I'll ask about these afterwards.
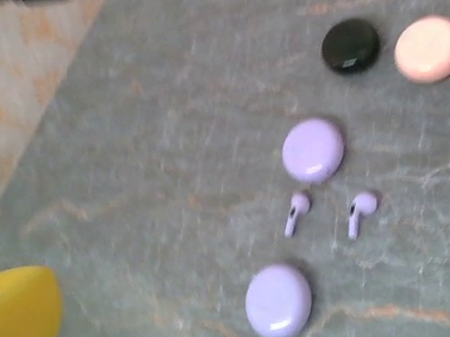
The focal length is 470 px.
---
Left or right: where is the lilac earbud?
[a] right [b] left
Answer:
a
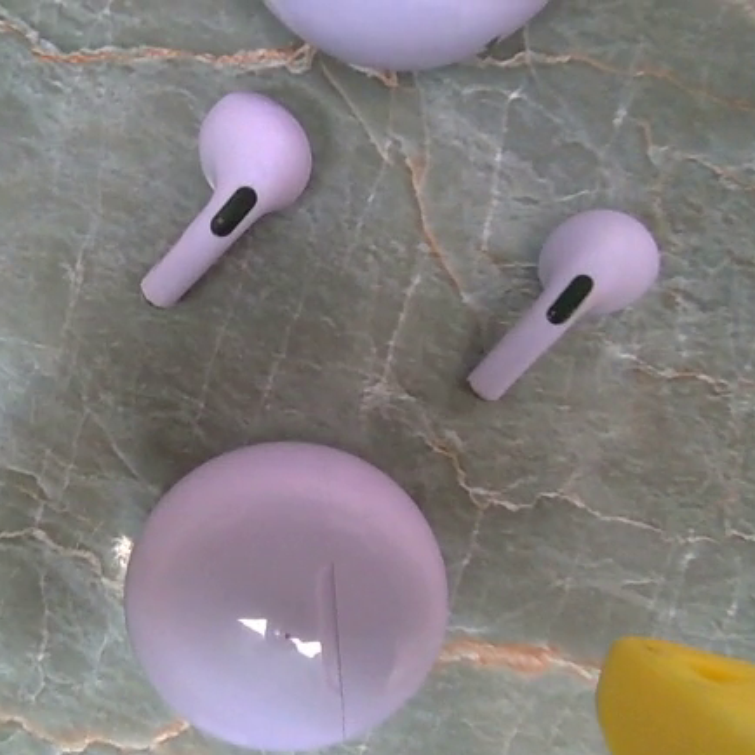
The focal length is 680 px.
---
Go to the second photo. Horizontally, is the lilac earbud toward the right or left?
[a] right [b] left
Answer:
b
